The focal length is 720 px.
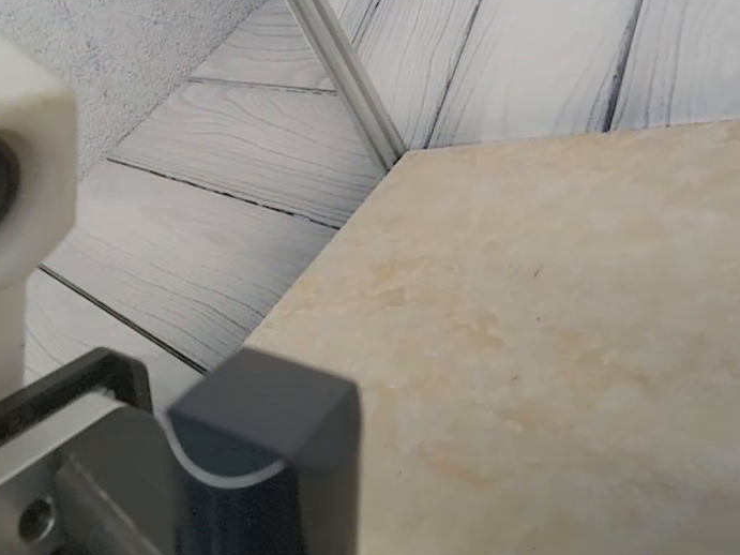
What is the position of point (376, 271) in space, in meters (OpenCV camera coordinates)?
(0.000, -0.005, 0.702)

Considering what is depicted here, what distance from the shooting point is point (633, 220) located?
582 mm

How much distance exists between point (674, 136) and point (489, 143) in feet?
0.635

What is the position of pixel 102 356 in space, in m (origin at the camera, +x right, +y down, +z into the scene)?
(-0.060, 0.016, 0.152)

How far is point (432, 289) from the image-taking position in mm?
634

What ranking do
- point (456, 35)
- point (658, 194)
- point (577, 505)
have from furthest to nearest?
1. point (456, 35)
2. point (658, 194)
3. point (577, 505)

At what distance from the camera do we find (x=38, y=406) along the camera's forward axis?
138 mm

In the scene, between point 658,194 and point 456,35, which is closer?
point 658,194

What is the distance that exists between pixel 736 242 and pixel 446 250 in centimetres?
22.9

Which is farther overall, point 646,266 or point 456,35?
point 456,35

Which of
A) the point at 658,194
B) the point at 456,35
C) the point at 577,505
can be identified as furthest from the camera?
the point at 456,35

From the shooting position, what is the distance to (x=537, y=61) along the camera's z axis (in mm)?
720

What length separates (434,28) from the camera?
75.3cm

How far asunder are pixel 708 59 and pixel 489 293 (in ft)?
0.842

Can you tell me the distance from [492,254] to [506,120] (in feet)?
0.667

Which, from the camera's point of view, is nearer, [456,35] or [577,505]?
[577,505]

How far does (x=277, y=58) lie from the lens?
2.551 feet

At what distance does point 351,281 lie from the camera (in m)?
0.710

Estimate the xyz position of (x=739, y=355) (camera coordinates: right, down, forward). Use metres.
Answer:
(0.204, 0.040, 0.455)

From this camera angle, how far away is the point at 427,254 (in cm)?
68.2

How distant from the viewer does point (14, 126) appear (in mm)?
88

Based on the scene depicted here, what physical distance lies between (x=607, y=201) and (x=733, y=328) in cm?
16.6

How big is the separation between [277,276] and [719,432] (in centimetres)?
48.0
